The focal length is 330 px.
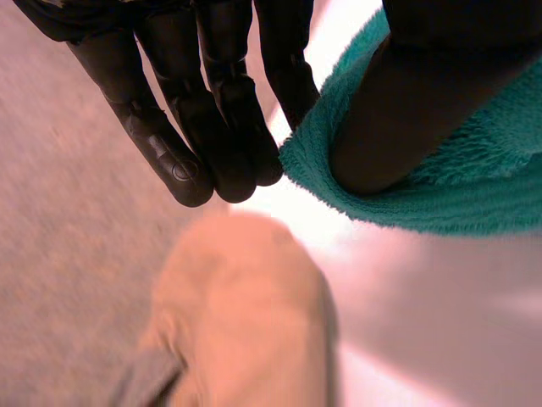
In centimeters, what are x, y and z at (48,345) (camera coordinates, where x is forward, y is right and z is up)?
(54.2, -36.7, -22.9)

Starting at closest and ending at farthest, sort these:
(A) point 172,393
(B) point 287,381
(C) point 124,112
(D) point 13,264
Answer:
1. (C) point 124,112
2. (B) point 287,381
3. (A) point 172,393
4. (D) point 13,264

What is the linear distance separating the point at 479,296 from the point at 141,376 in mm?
305

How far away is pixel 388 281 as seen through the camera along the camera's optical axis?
21.4cm

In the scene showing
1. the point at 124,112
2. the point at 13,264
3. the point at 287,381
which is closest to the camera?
the point at 124,112

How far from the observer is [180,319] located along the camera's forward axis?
340 mm

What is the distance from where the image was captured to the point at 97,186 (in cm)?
56.8

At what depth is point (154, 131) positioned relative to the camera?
11.8 cm

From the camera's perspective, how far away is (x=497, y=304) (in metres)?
0.163

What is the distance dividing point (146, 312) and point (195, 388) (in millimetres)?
354

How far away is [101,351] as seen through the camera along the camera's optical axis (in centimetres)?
56.8

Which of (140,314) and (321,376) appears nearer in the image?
(321,376)

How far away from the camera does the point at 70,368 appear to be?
55.3 centimetres

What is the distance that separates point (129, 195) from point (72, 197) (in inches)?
3.55

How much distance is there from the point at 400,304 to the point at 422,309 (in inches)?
0.53

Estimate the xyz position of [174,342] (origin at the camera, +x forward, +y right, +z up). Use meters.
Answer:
(0.343, -0.100, -0.141)

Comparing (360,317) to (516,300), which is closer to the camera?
(516,300)

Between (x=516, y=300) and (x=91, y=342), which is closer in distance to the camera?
(x=516, y=300)

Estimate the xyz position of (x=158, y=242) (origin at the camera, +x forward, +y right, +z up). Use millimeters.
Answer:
(598, -203, -66)

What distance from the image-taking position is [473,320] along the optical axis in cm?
16.9

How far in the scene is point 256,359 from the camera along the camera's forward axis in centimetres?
23.3

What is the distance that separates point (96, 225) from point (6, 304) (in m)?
0.178
